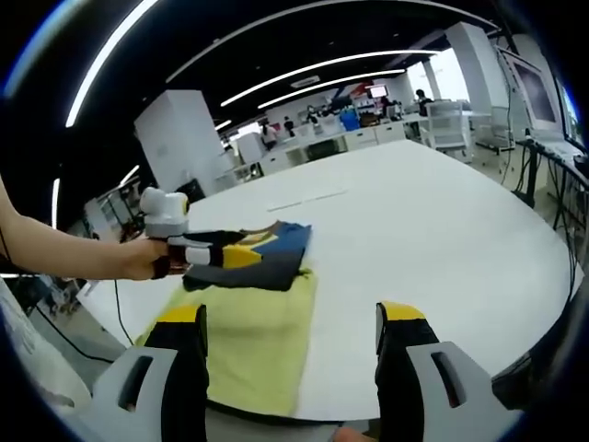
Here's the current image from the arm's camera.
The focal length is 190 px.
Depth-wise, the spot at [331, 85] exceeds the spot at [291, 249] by 5.0 metres.
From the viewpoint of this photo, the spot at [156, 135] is 2.5 metres away.
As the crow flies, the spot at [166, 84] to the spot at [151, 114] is 0.6 metres.
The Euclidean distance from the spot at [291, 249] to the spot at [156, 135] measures 3.5 metres.
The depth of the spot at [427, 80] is 3.8 metres.
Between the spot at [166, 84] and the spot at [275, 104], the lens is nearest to the spot at [166, 84].
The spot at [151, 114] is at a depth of 2.3 metres.
